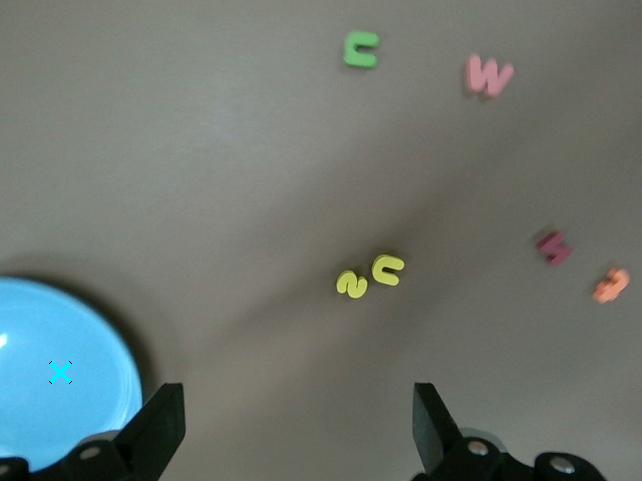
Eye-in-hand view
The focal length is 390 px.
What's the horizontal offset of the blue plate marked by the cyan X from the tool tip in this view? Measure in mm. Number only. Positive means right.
-213

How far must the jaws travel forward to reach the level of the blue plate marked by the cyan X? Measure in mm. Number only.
157

